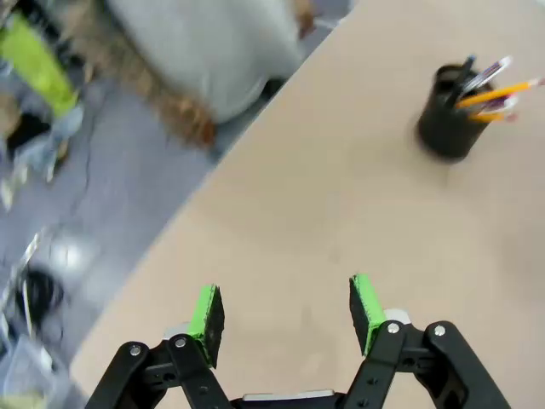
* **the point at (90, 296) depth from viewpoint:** 131 cm
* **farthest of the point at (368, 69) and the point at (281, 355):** the point at (368, 69)
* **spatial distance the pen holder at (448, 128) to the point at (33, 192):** 220 cm
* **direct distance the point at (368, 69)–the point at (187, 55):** 28 cm
